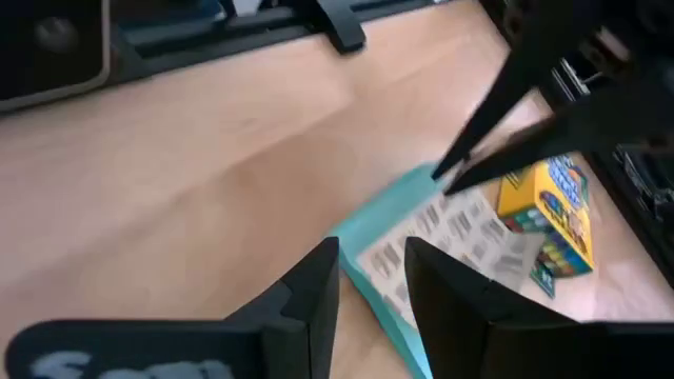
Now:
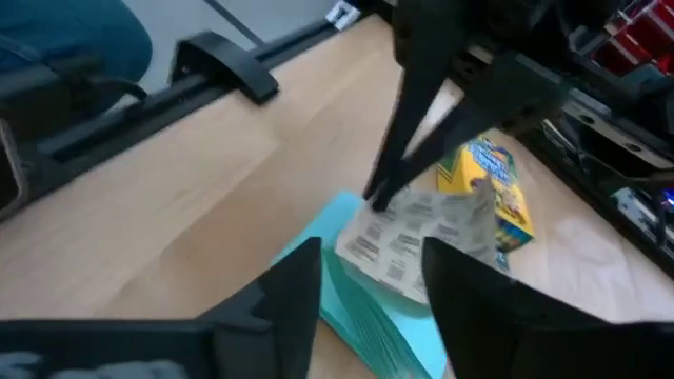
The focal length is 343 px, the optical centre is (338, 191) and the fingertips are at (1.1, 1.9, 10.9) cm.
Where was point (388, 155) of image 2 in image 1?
[462, 141]
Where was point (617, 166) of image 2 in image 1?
out of view
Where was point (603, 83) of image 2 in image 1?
out of view
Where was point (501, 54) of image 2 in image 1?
[651, 60]
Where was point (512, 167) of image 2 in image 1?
[585, 192]
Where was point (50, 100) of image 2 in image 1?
out of view
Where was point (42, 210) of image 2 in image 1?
[117, 97]
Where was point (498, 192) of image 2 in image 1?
[566, 212]
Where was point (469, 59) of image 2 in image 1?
[596, 45]
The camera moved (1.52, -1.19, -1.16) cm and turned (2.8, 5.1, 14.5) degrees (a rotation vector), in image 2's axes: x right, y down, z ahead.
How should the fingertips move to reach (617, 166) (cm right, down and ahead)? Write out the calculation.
Same point in image 1: out of view, so can't triangulate
Estimated depth: about 15.3 cm
Right of the camera: about 12.6 cm
Down from the camera: about -1.1 cm
From the fingertips = (right, down, depth) - fingertips = (12.6, -1.1, 15.3) - (1.1, 1.9, 10.9) = (11.5, -3.0, 4.4) cm
Would closing now pinch that exact spot? no
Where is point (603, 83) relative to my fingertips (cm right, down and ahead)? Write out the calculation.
Same point in image 1: out of view, so can't triangulate
Estimated depth: about 12.4 cm
Right of the camera = (x - centre x) * depth / focal length = (603 - 338) * 12.4 / 343 = 9.6 cm
Down from the camera = (y - centre y) * depth / focal length = (83 - 191) * 12.4 / 343 = -3.9 cm
From the fingertips = (right, down, depth) - fingertips = (9.6, -3.9, 12.4) - (1.1, 1.9, 10.9) = (8.5, -5.8, 1.5) cm
Would closing now pinch that exact spot? no
